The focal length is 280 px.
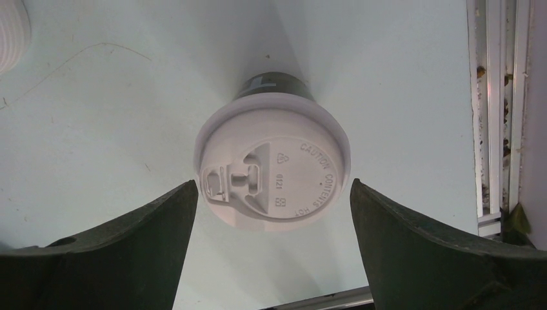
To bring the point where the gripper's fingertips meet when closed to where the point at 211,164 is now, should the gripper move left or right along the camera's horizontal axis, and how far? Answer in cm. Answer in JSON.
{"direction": "left", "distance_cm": 3.1}

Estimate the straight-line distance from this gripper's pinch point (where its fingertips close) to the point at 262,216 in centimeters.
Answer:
2.6

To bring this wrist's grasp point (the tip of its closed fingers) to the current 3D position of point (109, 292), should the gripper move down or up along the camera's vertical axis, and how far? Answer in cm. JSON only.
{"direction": "down", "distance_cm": 1.8}

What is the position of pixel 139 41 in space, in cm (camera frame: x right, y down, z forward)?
(-10.4, -8.6, 20.9)

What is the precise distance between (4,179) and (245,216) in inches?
11.48

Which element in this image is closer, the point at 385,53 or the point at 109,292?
the point at 109,292

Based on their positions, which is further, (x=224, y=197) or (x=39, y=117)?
(x=39, y=117)

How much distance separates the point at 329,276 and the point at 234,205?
27.3 cm

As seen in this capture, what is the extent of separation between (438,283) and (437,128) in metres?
0.214

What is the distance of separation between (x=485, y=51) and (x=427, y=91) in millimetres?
51

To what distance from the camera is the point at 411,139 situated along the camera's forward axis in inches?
10.01

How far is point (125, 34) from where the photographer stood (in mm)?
206

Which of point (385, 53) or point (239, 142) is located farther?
point (385, 53)

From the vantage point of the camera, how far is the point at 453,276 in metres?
0.064

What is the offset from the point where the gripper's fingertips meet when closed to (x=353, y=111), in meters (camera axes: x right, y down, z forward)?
(0.069, -0.055, 0.090)

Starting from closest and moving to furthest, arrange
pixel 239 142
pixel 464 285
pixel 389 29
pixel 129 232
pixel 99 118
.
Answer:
pixel 464 285 → pixel 129 232 → pixel 239 142 → pixel 389 29 → pixel 99 118

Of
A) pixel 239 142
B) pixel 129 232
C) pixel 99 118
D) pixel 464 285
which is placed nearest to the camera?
pixel 464 285

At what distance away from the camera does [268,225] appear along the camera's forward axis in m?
0.169

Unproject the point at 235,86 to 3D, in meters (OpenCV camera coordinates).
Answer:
(-0.033, -0.056, 0.228)

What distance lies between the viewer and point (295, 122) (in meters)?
0.134

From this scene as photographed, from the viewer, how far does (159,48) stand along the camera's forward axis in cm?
21.2

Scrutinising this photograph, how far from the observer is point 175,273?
0.384 ft

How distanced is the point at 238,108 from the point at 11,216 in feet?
1.143

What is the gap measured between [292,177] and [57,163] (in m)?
0.257

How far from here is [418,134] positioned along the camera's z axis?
251 mm

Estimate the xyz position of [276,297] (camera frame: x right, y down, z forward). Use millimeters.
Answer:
(1, 208, 406)

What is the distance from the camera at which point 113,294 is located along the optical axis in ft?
0.237
